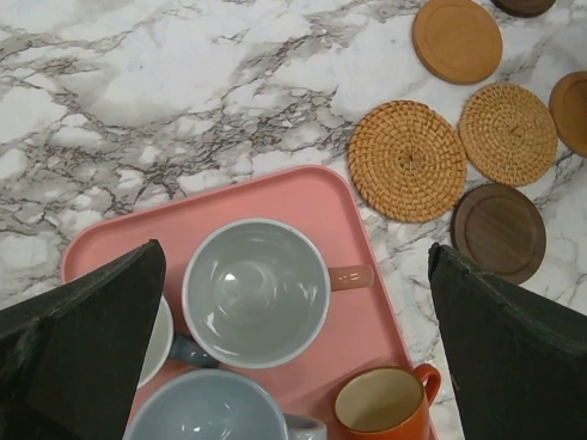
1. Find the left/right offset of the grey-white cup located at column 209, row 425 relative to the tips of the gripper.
It's 2.4 in to the left.
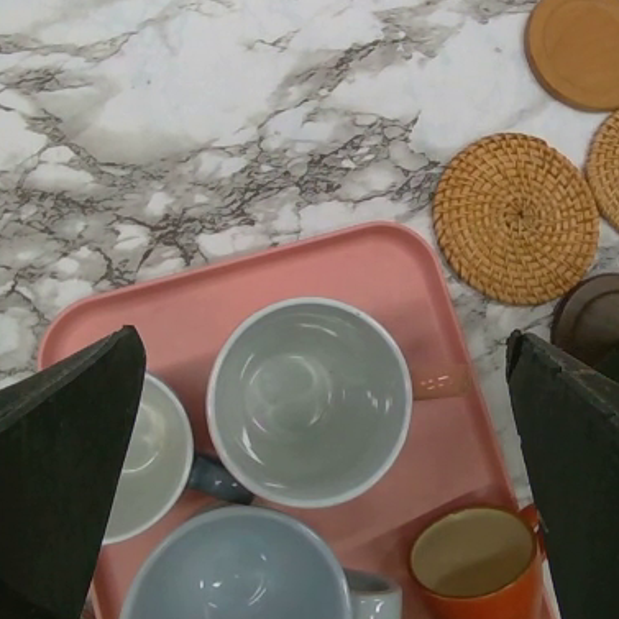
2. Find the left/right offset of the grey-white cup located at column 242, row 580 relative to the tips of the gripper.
It's 1.7 in to the left.
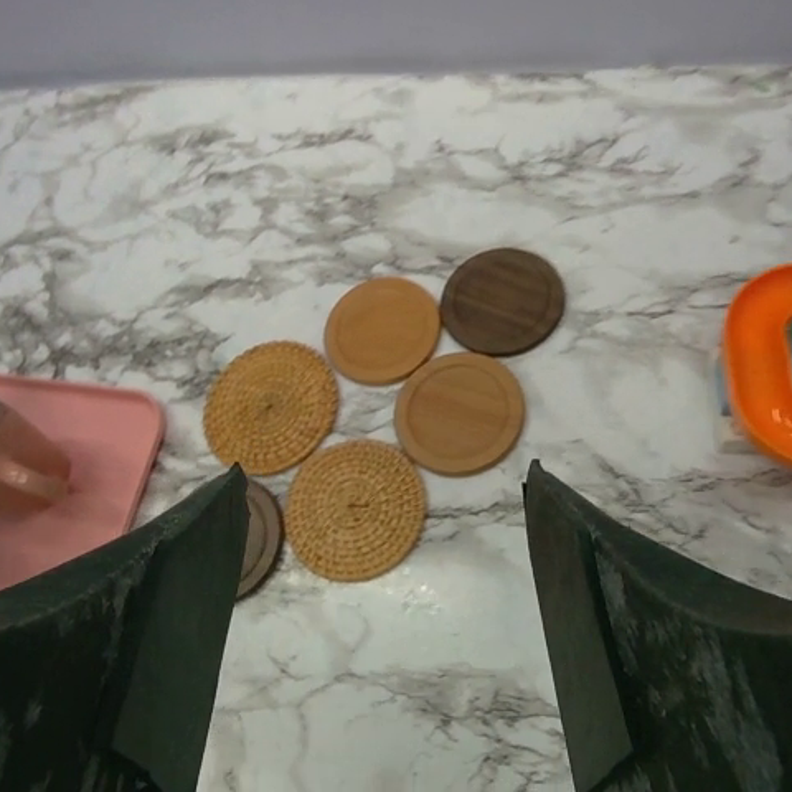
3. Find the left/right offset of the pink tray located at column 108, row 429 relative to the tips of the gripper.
It's 9.2 in to the left.
